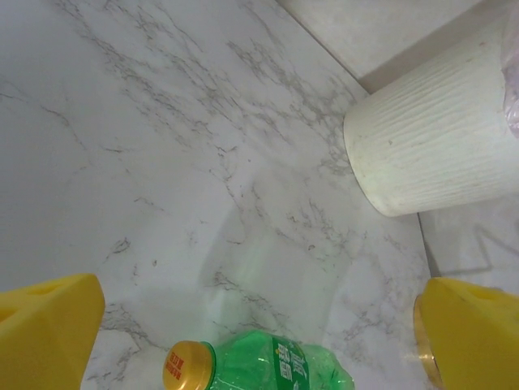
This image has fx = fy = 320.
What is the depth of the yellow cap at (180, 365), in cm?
20.0
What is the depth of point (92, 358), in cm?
18.5
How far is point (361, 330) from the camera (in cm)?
40.3
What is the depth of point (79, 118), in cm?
22.1
